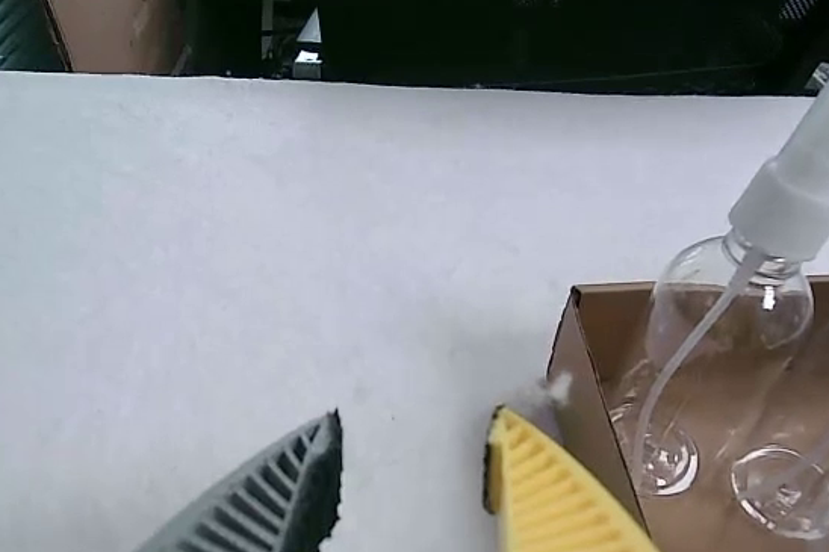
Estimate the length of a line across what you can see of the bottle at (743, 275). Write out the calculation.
Real span ≈ 3.7 cm
Edges: (693, 245), (811, 316)
Span in pixels = √((811 − 693)² + (316 − 245)²) = 138 px
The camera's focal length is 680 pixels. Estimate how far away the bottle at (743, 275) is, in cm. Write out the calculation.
Distance from the camera = focal length × real span / span in pixels = 680 × 3.7 / 138 = 18.2 cm
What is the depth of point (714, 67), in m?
0.580
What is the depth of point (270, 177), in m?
0.372
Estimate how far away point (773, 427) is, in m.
0.261
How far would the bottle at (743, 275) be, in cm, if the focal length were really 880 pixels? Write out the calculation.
Distance from the camera = focal length × real span / span in pixels = 880 × 3.7 / 138 = 23.6 cm
